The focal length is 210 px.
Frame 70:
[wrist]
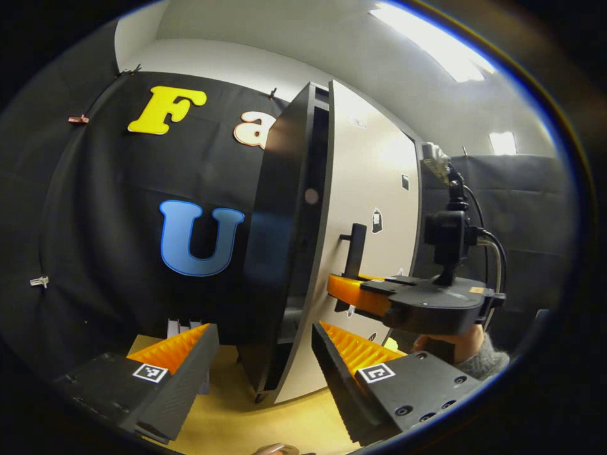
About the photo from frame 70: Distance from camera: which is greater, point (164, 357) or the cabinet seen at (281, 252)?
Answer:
the cabinet seen at (281, 252)
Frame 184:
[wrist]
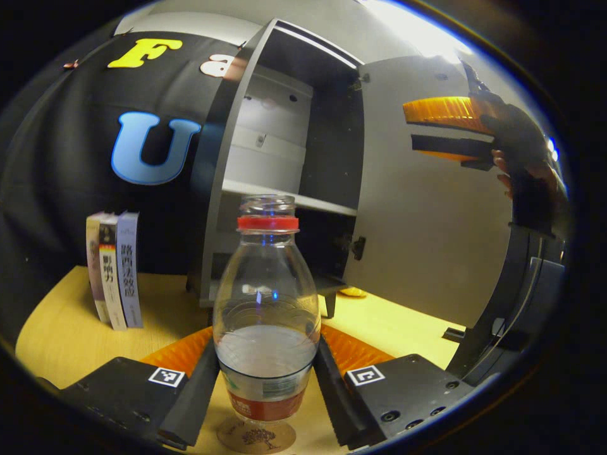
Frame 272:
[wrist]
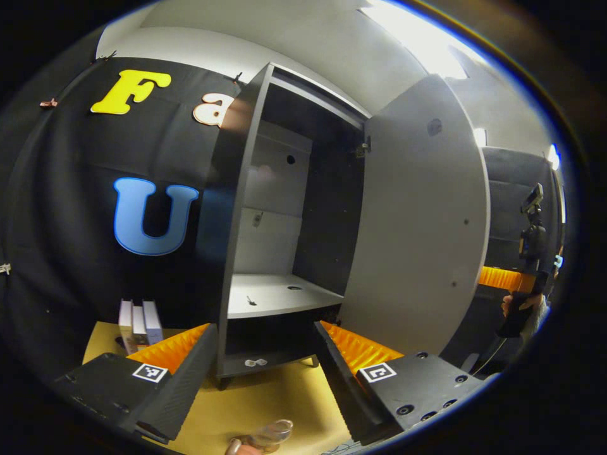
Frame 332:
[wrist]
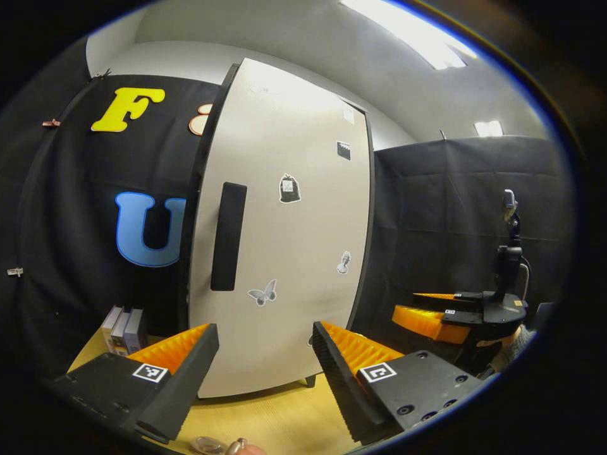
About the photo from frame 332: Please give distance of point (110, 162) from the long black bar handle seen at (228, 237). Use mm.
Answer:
about 689 mm
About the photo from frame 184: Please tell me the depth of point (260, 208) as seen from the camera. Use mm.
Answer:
about 95 mm
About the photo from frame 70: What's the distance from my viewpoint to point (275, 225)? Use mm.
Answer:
about 416 mm
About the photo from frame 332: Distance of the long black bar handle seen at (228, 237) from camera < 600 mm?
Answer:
yes
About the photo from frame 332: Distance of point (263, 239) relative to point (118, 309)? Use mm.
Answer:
about 479 mm
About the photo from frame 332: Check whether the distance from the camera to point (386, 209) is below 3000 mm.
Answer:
yes
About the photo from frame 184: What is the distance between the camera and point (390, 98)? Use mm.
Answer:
about 404 mm
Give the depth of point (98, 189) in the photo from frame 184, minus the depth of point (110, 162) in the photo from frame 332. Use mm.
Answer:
-81 mm
